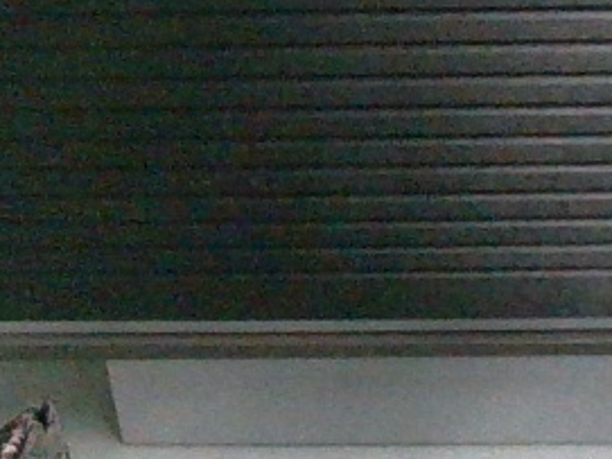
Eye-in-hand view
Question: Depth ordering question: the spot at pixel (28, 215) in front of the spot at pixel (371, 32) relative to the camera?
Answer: No.

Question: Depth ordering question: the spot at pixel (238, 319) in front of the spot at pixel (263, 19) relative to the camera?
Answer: No.

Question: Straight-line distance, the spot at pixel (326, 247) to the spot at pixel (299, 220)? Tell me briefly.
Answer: Just about 30 millimeters.

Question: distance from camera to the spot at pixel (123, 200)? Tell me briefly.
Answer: Somewhere near 640 millimeters.

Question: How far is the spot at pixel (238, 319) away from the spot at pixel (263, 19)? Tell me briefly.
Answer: Somewhere around 235 millimeters.

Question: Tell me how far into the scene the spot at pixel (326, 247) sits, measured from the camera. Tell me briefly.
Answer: Roughly 655 millimeters.

